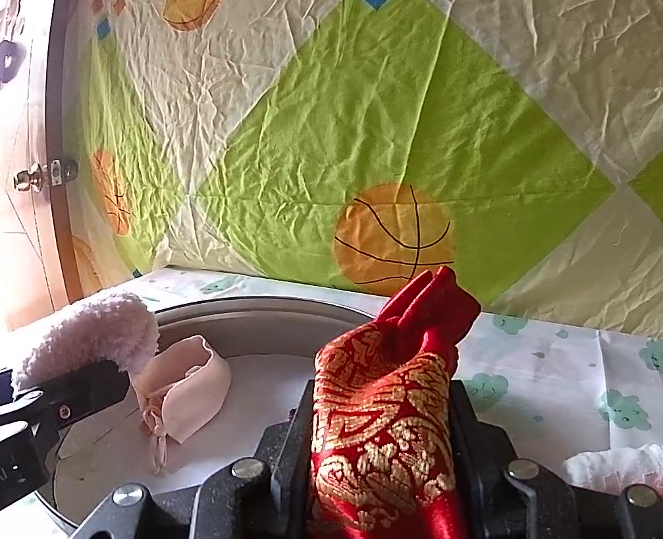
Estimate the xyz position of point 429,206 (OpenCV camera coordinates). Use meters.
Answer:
(0.105, -0.069, 0.426)

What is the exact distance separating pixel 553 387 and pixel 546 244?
0.539 feet

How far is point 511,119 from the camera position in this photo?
0.35 metres

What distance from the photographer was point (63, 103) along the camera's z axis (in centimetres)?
71.2

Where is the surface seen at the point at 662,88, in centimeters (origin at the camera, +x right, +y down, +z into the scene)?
(31.5, -18.5, 26.6)

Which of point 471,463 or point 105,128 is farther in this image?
point 105,128

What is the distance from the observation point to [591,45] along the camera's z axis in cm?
29.0

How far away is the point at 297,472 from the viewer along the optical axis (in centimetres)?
7.8

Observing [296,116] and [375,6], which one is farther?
[296,116]

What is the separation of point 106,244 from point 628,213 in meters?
0.94

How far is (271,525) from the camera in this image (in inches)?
2.59

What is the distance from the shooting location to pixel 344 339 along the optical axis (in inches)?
4.82

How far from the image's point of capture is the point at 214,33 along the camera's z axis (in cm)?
48.5

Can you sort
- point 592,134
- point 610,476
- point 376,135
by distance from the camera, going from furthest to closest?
1. point 376,135
2. point 592,134
3. point 610,476

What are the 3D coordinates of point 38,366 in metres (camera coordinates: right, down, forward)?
(-0.114, 0.035, 0.122)

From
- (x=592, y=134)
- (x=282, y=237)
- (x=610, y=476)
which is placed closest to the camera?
(x=610, y=476)

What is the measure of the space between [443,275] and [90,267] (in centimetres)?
96.5

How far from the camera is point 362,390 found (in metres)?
0.10

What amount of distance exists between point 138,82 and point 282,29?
30.5 centimetres

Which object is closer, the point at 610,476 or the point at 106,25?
the point at 610,476

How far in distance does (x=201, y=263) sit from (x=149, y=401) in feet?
1.33

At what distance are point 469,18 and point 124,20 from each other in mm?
603

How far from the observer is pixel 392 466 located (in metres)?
0.08
